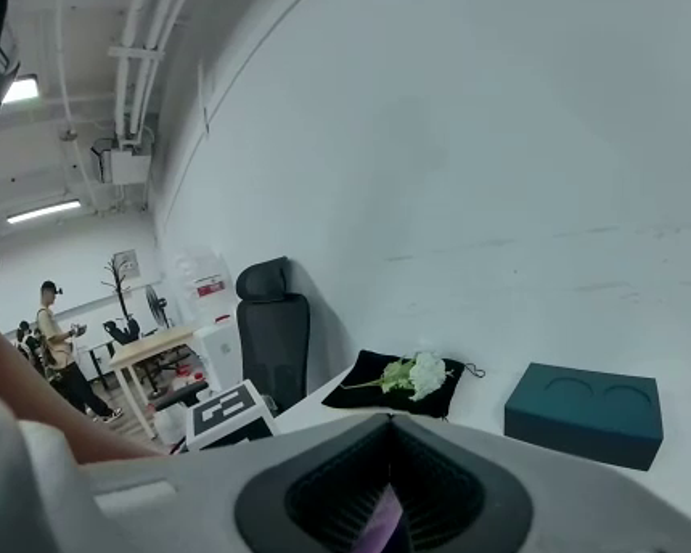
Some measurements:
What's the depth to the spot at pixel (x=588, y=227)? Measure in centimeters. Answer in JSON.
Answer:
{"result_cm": 30.4}
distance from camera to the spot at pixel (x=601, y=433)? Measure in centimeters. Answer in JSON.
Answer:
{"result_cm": 17.1}
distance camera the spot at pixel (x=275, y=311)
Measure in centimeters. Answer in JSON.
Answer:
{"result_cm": 97.9}
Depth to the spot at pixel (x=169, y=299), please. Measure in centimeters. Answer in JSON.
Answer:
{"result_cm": 451.9}
